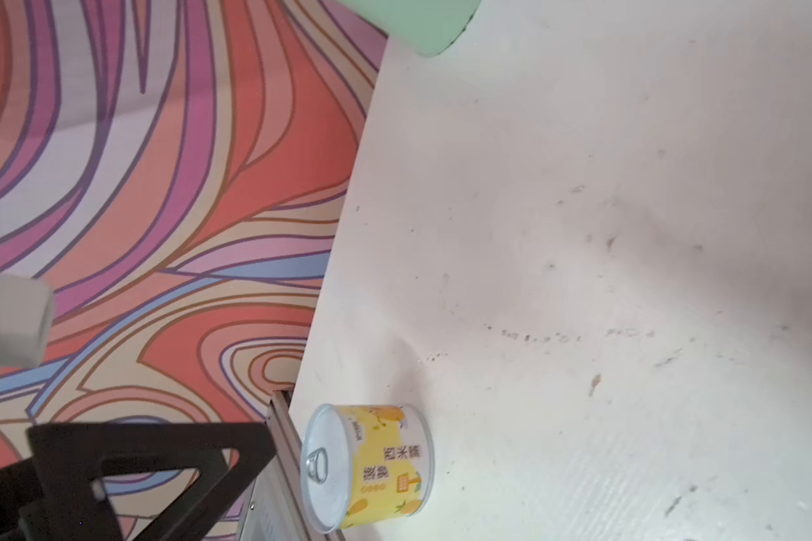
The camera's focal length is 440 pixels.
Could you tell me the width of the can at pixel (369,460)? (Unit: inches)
3.7 in
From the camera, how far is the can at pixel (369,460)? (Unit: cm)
27.0 cm
